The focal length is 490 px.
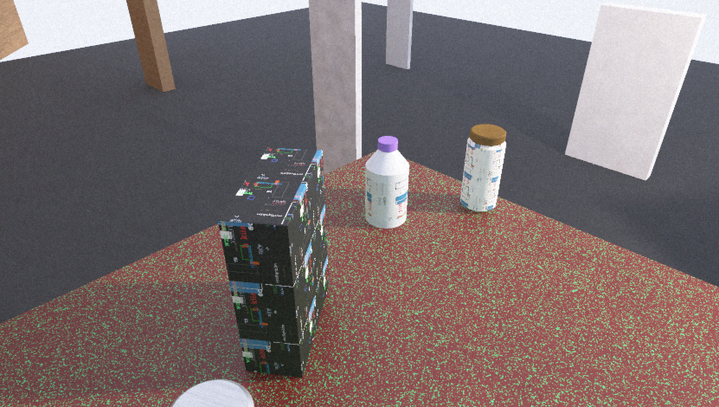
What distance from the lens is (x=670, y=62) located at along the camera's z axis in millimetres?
2012

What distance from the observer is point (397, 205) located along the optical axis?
0.761 meters

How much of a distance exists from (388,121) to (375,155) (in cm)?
217.6

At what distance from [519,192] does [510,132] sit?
679 mm

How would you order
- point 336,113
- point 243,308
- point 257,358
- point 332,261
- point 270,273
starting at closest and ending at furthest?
point 270,273, point 243,308, point 257,358, point 332,261, point 336,113

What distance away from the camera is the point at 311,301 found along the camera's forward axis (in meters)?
0.554

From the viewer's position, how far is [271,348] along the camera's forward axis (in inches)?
20.40

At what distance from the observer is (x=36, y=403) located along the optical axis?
20.13 inches

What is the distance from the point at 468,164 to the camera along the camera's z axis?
0.784 m

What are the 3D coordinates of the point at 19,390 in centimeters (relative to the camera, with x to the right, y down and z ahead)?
(-36.4, 20.0, 52.6)

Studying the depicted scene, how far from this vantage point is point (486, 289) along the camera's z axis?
0.657 meters

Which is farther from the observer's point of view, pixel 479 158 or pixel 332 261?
pixel 479 158

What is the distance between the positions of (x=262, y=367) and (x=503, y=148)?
0.477 m

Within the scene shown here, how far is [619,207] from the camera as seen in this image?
2.072 m

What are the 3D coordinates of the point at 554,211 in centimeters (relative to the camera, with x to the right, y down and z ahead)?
(81.6, 3.4, 204.5)

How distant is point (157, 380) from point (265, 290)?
17.9 cm

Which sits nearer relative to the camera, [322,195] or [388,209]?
[322,195]
